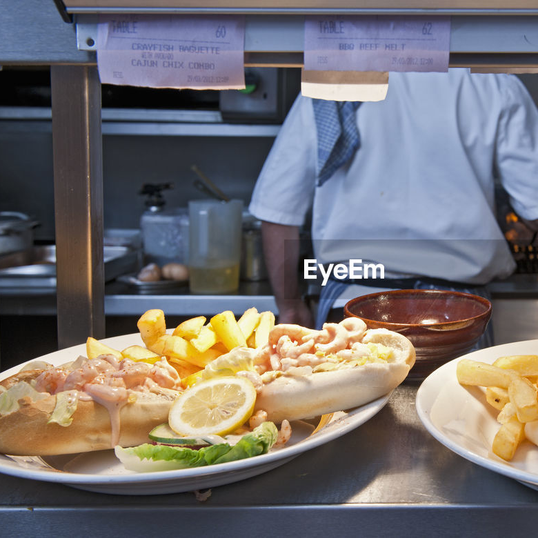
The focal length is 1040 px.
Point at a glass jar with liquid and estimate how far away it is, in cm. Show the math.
Position in the image: (214, 245)
Opposite edges: (212, 293), (216, 200)
Size in pixels = √((216 - 212)² + (293 - 200)²) = 93 px
Actual size ≈ 16.8 cm
Depth = focal length × actual size / size in pixels = 1040 × 16.8 / 93 = 187.9 cm
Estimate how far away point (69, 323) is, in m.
0.864
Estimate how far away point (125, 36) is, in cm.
73.2
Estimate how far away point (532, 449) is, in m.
0.691
